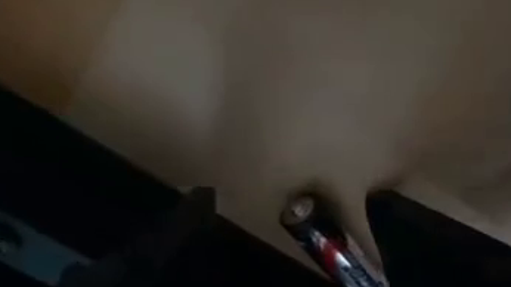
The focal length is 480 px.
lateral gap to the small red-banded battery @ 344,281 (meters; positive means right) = 0.01
